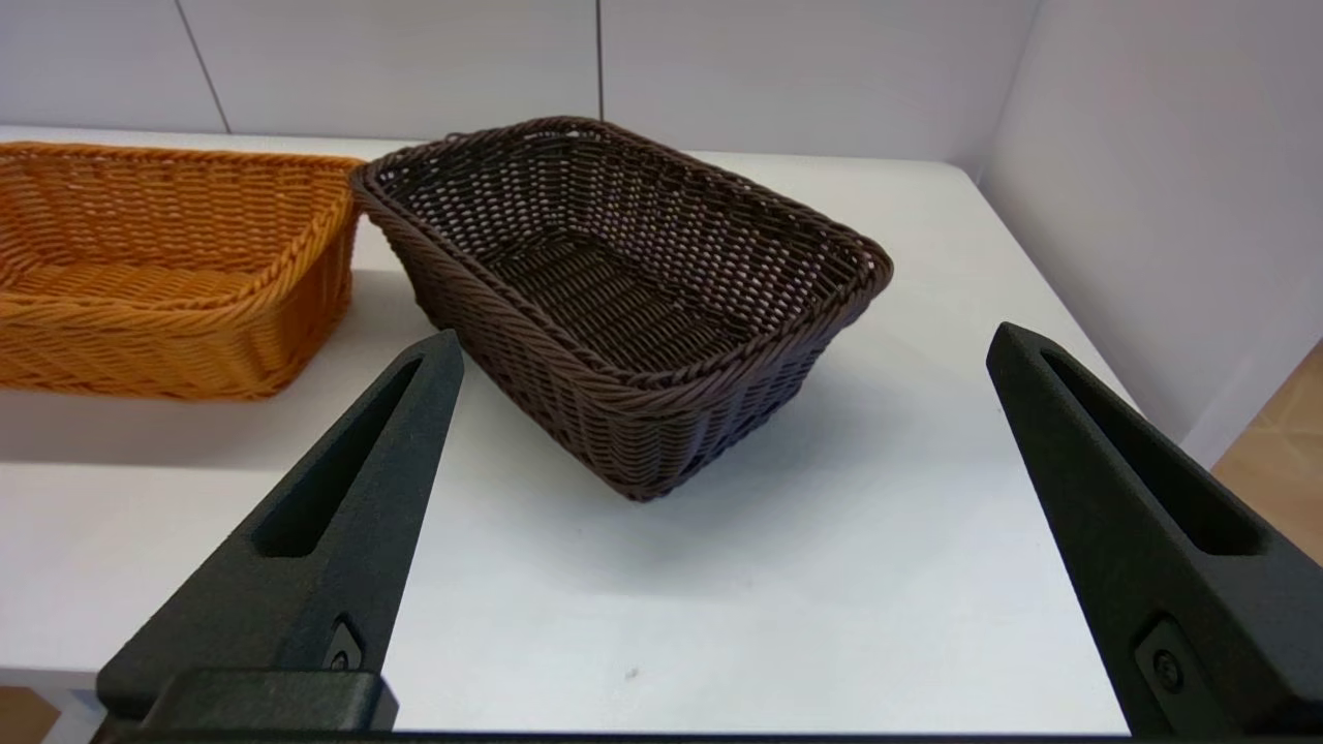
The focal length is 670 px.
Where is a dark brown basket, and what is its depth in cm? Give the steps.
Position in the image: (620, 300)
Edges: (493, 381), (685, 154)
Apparent size = √((685 - 493)² + (381 - 154)²) = 297 px
Physical size ≈ 18.6 cm
Distance from the camera = focal length × physical size / apparent size = 670 × 18.6 / 297 = 42.0 cm
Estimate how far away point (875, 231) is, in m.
0.553
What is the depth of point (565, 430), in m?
0.326
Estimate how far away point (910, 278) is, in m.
0.495
